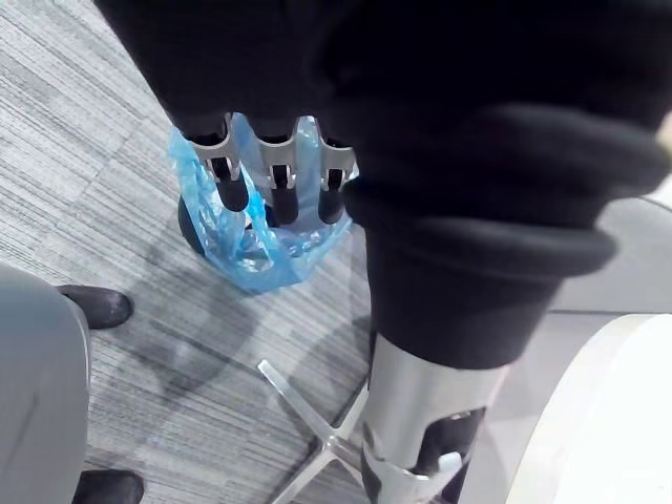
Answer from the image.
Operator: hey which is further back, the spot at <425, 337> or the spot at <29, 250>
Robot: spot at <29, 250>
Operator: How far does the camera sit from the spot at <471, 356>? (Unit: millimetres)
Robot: 66
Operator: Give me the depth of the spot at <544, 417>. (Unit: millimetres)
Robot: 189
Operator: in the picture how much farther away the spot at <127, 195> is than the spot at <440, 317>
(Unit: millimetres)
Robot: 465
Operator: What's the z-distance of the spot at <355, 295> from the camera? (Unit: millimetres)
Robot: 771
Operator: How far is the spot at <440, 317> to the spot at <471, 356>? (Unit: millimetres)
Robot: 11
